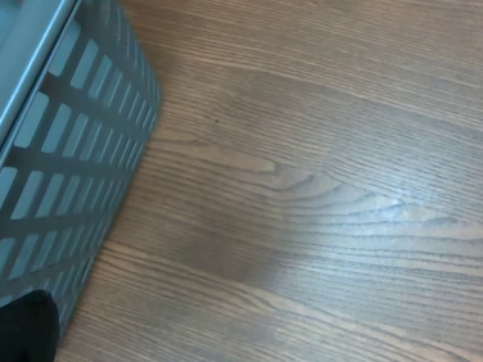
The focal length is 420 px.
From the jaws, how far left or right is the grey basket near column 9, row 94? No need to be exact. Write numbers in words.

ninety-four millimetres to the left

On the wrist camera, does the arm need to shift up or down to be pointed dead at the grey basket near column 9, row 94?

up

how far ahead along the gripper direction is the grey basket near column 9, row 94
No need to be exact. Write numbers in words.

seventy-six millimetres

